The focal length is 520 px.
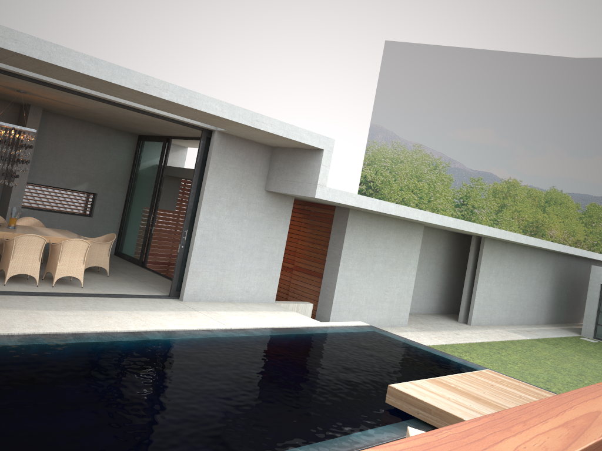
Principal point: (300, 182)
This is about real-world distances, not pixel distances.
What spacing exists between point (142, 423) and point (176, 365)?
1633 millimetres

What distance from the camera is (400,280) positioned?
14.3 m

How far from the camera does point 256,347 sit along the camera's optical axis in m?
7.49

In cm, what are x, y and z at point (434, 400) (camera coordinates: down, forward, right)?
(245, 580, 149)

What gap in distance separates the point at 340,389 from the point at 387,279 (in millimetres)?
7759

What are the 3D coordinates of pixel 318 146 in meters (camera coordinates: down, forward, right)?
(-0.66, 9.62, 0.32)

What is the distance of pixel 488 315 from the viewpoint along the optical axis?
59.2 ft

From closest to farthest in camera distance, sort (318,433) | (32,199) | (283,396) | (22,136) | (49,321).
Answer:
(318,433), (283,396), (49,321), (22,136), (32,199)

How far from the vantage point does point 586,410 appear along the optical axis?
1.08 m

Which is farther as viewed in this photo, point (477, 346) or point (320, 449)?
point (477, 346)

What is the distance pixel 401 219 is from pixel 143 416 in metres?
10.4

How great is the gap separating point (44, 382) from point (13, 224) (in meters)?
12.3

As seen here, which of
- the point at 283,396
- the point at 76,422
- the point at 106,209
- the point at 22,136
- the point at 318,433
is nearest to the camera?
the point at 76,422

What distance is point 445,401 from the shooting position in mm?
5854

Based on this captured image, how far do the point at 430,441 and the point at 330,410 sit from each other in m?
5.28

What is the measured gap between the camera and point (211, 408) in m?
5.08

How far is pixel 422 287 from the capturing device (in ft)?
58.3

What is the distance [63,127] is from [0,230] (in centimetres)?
428

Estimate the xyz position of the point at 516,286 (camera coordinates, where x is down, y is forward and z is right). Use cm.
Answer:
(392, 1939, 804)

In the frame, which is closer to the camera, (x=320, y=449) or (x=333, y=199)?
(x=320, y=449)

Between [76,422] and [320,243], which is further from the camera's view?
[320,243]

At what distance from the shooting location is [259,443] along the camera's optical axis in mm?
4519

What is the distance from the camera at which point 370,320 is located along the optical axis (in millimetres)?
13544
